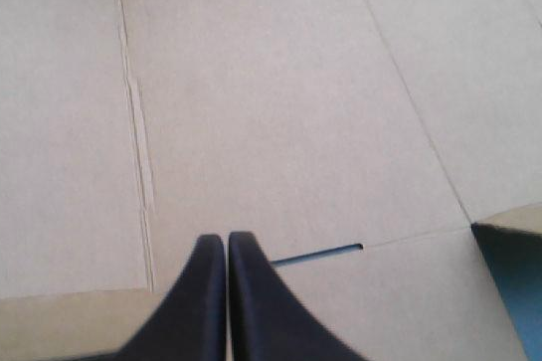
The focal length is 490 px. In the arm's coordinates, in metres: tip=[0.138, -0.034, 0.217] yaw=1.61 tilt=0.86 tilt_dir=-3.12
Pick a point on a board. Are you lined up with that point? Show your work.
Board: pixel (233, 95)
Spot straight below the gripper: (221, 342)
Offset right in the picture ≈ 0.012 m
Offset up in the picture ≈ 0.146 m
Picture right, in the arm's axes = (cos(yaw), sin(yaw)) = (cos(1.61), sin(1.61)) = (-0.039, 0.999)
Picture up, in the arm's axes = (-sin(yaw), cos(yaw)) = (-0.999, -0.039)
Move = offset right · picture right + offset up · picture up = 0.012 · (-0.039, 0.999) + 0.146 · (-0.999, -0.039) = (-0.146, 0.006) m
Goal = tip + move = (0.138, -0.034) + (-0.146, 0.006) = (-0.008, -0.028) m
Distance to move = √((-0.146)² + 0.006²) = 0.146 m
Lined up (within 0.02 m)? 0.146 ≥ 0.02, so no
